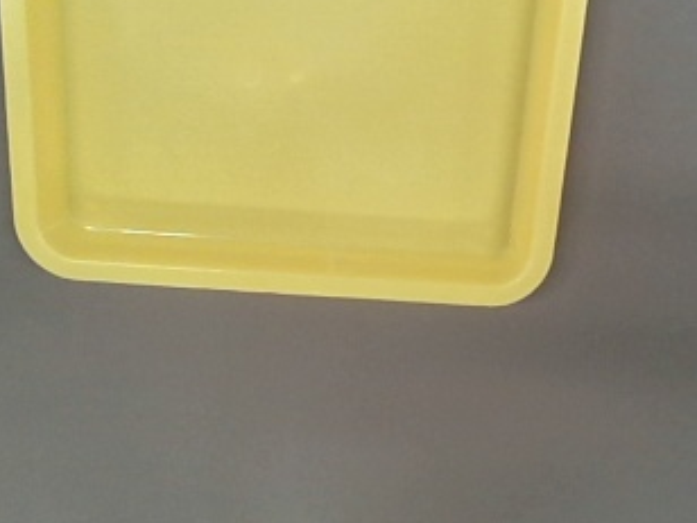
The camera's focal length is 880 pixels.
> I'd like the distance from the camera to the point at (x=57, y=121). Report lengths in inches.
Depth: 22 in.
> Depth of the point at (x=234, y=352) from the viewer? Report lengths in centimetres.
I'd say 61 cm.
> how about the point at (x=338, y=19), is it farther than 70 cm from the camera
No
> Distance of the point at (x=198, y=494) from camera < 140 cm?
Yes
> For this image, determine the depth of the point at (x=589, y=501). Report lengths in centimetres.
Close to 63 cm.
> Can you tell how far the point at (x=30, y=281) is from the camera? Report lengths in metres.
Depth: 0.60 m.
